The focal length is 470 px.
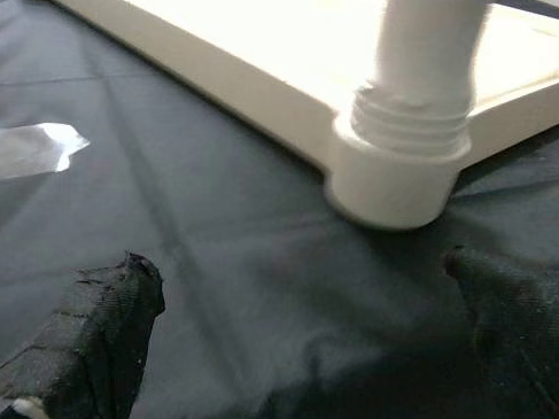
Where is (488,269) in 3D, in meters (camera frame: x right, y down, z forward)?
(0.041, 0.012, 0.091)

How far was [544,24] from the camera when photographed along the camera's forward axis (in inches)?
14.68

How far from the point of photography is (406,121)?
165 mm

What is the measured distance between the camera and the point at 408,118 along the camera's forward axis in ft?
0.54

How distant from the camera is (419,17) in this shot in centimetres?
15.0

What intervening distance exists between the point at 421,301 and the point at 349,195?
55 millimetres

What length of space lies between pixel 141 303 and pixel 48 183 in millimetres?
138

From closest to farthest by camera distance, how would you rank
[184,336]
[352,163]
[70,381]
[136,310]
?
[70,381] → [136,310] → [184,336] → [352,163]

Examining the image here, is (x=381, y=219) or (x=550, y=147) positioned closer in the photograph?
(x=381, y=219)

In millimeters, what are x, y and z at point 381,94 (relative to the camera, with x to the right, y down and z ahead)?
(36, -41, 167)

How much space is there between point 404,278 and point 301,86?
0.336ft

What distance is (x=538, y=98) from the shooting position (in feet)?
0.79

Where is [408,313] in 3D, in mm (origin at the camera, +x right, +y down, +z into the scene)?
(43, 35, 153)

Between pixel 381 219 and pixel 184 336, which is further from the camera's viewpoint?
pixel 381 219

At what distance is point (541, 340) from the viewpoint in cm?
7.2

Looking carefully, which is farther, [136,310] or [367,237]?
[367,237]

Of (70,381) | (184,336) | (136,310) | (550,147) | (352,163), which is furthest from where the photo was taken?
(550,147)

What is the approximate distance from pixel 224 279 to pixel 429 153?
8.7 cm

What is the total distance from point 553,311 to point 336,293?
0.09m

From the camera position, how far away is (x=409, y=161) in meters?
0.17

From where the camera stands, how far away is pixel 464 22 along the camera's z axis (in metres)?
0.15

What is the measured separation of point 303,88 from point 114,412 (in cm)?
17.2

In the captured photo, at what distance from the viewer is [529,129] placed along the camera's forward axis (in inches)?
10.11
